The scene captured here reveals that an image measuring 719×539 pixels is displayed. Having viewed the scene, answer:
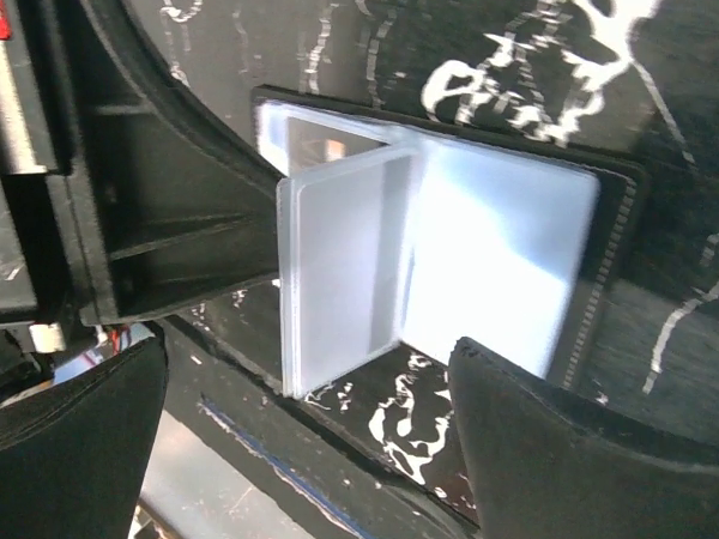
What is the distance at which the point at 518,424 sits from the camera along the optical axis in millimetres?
100

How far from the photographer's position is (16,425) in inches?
3.02

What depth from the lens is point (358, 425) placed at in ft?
0.977

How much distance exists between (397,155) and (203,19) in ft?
0.388

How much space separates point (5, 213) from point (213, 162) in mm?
53

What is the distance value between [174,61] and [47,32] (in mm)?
159

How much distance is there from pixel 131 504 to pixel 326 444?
23.5cm

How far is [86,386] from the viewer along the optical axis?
0.097 metres

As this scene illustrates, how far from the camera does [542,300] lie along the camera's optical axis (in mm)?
183

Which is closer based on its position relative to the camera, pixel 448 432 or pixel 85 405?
pixel 85 405

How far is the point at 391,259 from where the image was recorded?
202mm

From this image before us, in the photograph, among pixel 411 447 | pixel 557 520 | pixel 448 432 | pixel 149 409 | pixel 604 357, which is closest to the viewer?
pixel 557 520

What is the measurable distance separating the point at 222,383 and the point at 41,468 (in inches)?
12.71

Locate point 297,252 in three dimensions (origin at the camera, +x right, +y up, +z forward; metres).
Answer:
(-0.020, 0.005, 0.163)

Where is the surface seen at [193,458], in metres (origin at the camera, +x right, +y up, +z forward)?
(-0.164, -0.186, 0.495)

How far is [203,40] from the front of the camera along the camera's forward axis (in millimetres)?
234

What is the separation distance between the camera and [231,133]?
0.160 metres

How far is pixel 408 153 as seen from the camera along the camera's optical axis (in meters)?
0.187

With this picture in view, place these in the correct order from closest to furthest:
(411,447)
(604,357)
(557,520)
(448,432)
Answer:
1. (557,520)
2. (604,357)
3. (448,432)
4. (411,447)

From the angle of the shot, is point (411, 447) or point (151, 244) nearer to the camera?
point (151, 244)

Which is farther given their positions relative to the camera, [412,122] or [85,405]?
[412,122]

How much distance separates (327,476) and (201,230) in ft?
0.836

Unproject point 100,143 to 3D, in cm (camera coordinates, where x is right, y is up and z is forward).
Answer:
(-6.6, 3.2, 12.7)
